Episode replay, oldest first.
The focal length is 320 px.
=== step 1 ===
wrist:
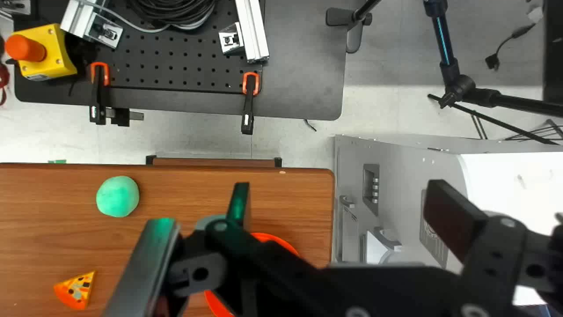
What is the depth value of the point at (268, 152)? 147.3 cm
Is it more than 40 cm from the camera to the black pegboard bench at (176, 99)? yes
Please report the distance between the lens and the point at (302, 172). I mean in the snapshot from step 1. 58.3 cm
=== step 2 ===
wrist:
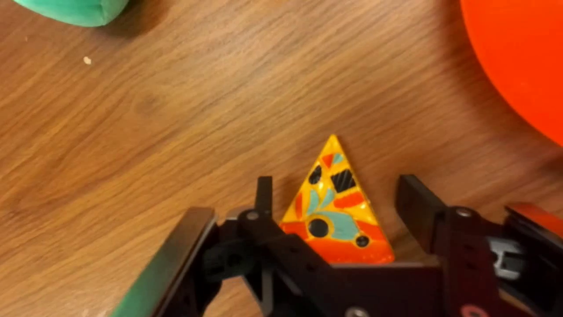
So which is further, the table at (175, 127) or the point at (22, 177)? the point at (22, 177)
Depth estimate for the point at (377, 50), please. 16.3 cm
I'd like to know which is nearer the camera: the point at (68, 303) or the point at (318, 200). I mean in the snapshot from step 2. the point at (318, 200)
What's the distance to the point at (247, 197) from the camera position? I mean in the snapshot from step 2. 19.0 cm
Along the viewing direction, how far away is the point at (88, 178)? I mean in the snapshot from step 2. 21.5 cm
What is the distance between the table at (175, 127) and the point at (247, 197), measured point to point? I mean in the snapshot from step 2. 6.1 cm
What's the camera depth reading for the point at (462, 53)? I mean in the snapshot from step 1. 148.1 cm
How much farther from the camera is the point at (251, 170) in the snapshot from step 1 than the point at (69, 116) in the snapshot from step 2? 37.0 cm
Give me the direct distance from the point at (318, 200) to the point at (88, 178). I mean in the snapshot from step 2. 15.5 cm
